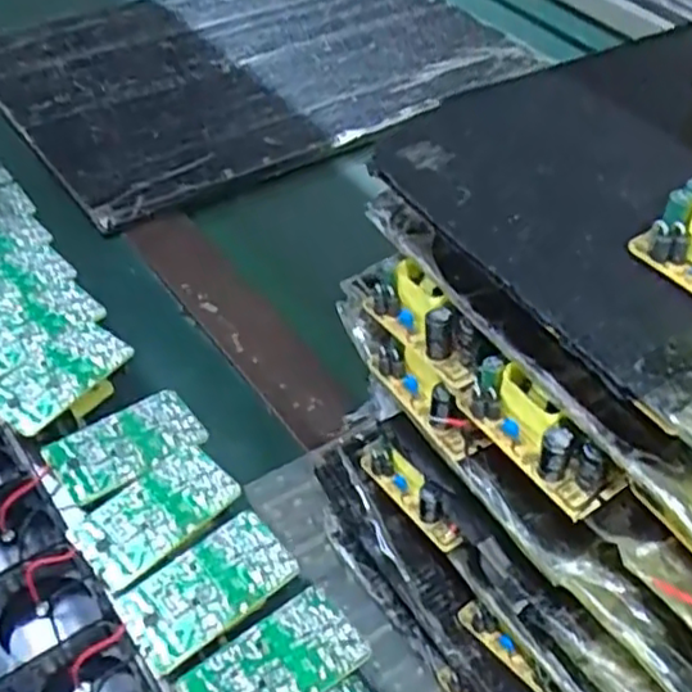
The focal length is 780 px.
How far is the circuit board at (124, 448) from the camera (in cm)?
35.0
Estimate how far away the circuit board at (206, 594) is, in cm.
30.4
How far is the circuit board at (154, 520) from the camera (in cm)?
32.5
